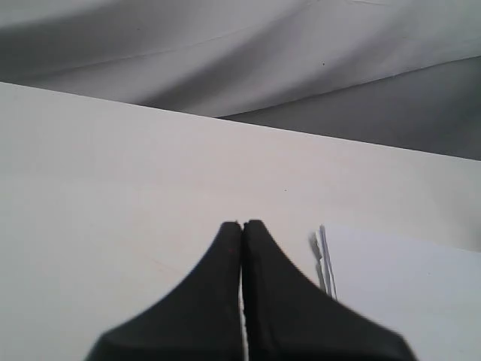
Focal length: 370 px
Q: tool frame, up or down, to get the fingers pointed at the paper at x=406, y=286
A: Down.
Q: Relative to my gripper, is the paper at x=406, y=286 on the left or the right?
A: Right.
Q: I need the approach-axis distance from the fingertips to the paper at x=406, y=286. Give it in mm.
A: 214mm.
